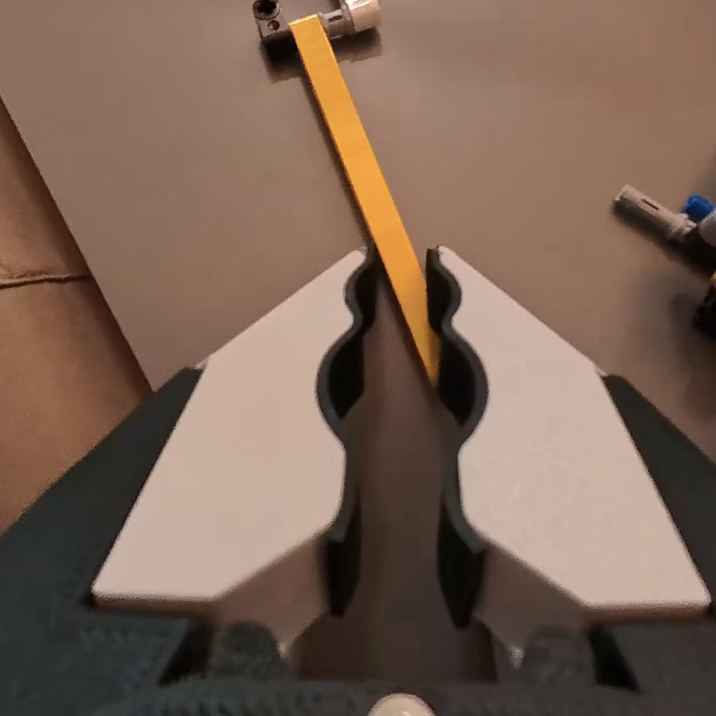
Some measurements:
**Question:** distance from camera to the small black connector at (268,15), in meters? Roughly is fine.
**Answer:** 0.16

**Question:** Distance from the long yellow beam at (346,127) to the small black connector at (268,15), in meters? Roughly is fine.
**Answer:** 0.04

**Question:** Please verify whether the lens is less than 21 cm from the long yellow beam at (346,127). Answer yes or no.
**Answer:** yes

